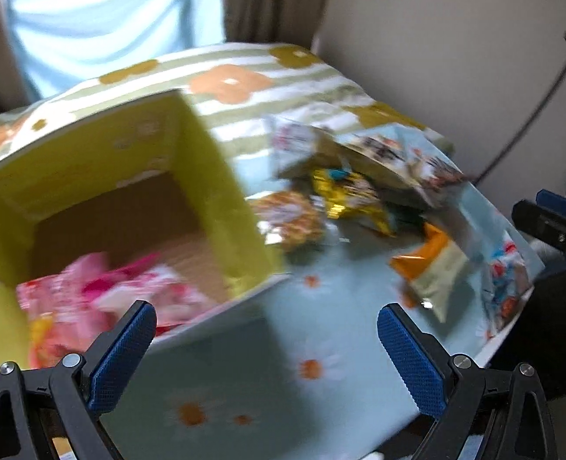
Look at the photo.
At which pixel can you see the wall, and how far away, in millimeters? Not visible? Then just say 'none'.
(465, 70), 617 mm
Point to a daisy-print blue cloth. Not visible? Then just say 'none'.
(268, 398)
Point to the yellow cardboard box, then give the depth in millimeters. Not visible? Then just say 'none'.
(224, 188), 247 mm
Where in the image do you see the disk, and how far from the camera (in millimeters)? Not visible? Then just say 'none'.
none
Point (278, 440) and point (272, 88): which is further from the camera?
Point (272, 88).
